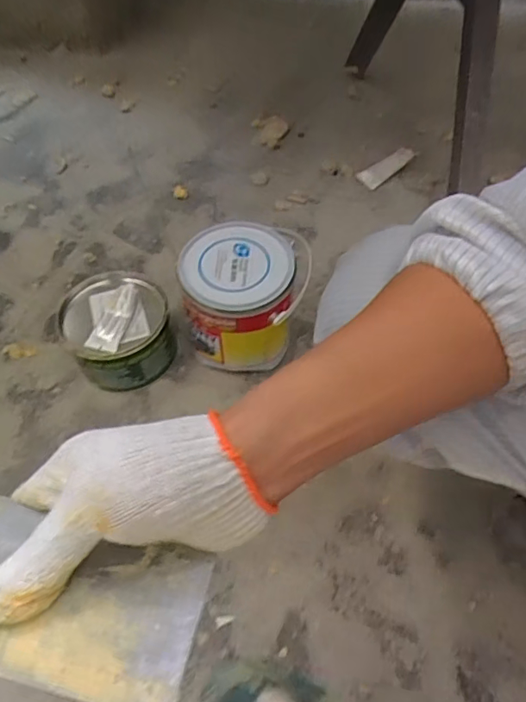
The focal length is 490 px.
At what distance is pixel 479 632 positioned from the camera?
1.814ft

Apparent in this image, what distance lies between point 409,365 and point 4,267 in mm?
832

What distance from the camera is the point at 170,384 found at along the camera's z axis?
74.4 centimetres

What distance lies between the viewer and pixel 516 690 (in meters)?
0.525

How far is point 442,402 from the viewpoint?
0.896 ft

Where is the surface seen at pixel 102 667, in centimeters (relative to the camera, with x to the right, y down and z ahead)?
(-6.9, 13.6, 21.1)

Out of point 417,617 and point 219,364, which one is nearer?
point 417,617

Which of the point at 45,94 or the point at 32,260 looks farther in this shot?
the point at 45,94

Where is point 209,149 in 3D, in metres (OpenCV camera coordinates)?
(-0.116, -0.439, 1.074)

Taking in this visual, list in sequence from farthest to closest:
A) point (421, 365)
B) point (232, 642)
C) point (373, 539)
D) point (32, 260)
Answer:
point (32, 260) > point (373, 539) > point (232, 642) > point (421, 365)

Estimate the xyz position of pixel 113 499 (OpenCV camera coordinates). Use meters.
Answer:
(-0.064, 0.064, 0.211)

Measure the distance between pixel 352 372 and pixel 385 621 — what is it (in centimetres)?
43.6

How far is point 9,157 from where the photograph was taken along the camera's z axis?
1058mm

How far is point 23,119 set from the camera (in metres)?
1.116

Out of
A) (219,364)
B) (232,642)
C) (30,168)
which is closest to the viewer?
(232,642)

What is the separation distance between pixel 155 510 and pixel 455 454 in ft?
0.787

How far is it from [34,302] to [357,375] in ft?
2.392

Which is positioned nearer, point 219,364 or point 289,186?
point 219,364

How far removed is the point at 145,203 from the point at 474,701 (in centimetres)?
91.6

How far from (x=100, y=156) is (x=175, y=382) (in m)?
0.560

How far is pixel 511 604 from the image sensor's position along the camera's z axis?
0.564m

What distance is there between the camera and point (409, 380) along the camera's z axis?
0.262m

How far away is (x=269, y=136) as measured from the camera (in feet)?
3.714
